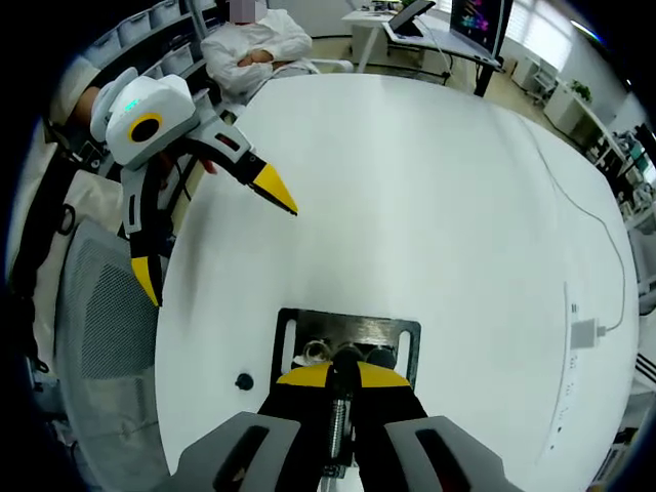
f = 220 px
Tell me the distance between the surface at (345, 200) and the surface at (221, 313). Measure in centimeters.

19.0 cm

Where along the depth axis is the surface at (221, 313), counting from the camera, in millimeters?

209 mm

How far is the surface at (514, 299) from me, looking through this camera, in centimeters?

19.3 cm

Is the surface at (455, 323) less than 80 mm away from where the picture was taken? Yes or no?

no

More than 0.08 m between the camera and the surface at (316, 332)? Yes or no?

yes

